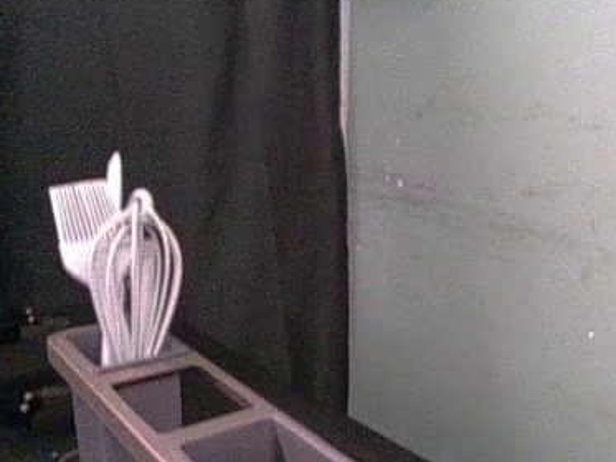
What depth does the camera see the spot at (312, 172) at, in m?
That's 1.019 meters.
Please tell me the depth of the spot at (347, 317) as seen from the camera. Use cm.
I'd say 108.1 centimeters.
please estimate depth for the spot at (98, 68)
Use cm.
Estimated at 90.1 centimeters.
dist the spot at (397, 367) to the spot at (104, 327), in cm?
Just about 70.6 centimeters.
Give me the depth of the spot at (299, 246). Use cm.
Somewhere near 104.7 centimeters.
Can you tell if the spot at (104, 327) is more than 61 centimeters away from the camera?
no
